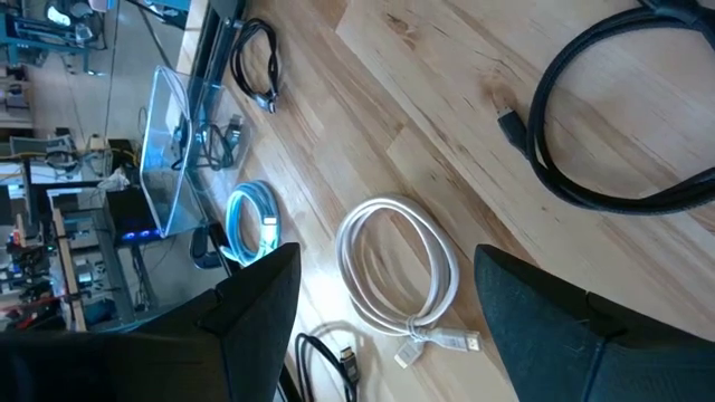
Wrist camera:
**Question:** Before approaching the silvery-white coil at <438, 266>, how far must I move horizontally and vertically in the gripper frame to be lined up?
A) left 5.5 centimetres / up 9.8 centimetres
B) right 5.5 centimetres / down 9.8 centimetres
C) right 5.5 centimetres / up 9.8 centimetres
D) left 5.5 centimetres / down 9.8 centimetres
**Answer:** B)

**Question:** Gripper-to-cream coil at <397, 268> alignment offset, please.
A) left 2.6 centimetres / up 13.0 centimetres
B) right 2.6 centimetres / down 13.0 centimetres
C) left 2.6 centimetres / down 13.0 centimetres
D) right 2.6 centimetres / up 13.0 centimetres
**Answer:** B)

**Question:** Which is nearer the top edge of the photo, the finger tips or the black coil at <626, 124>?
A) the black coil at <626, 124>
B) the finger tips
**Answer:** A)

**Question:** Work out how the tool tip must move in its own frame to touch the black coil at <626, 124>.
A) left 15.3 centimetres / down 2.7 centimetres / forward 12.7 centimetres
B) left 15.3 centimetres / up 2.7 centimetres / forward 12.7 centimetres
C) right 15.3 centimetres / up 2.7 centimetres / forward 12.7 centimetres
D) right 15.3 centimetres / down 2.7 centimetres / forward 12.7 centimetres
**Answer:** C)

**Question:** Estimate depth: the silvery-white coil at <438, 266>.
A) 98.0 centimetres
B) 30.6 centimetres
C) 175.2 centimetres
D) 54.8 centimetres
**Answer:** B)

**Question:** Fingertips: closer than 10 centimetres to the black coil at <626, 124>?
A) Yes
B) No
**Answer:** B)

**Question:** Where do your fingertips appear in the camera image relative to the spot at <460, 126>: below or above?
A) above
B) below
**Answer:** B)

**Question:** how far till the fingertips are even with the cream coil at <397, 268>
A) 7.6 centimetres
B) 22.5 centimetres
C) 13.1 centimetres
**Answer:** B)

